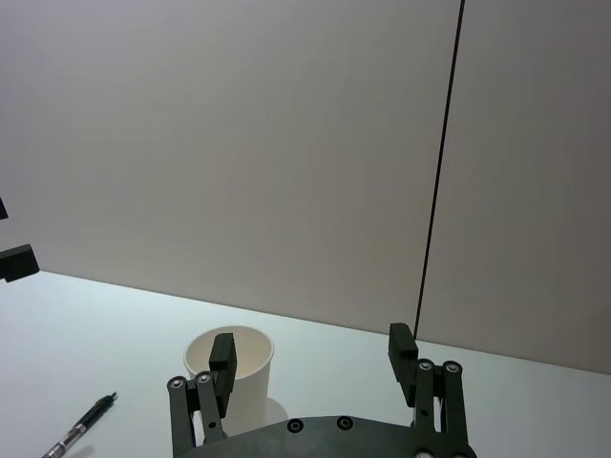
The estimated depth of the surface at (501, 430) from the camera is 418 millimetres.
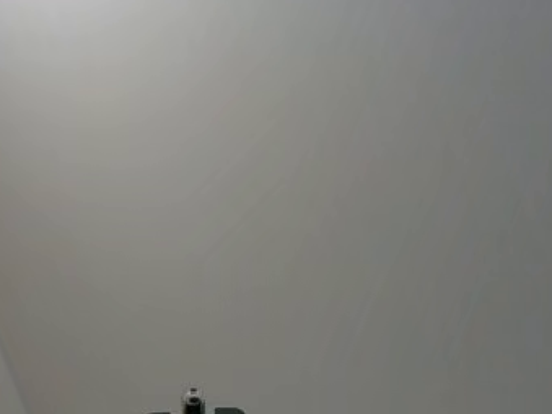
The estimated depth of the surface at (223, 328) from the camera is 634 millimetres.
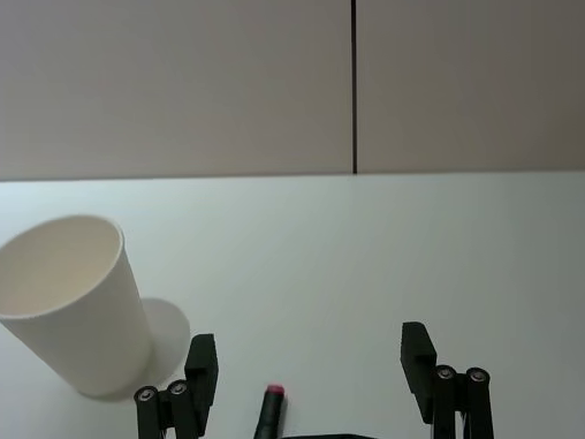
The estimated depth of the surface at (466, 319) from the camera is 356 millimetres.
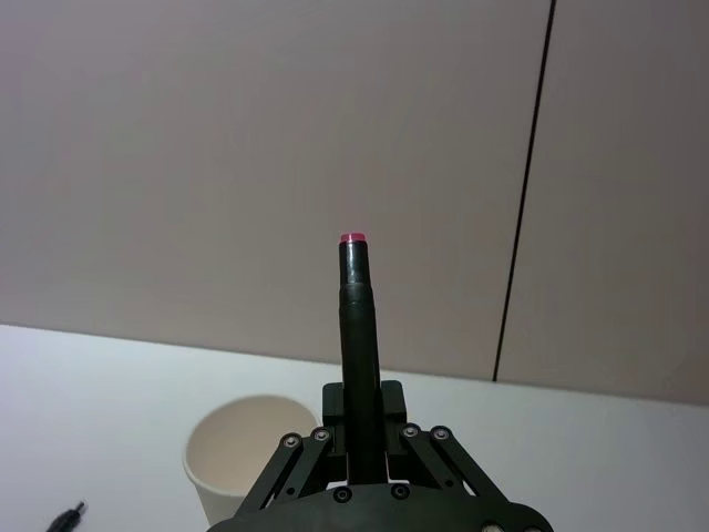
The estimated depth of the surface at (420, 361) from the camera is 526 millimetres.
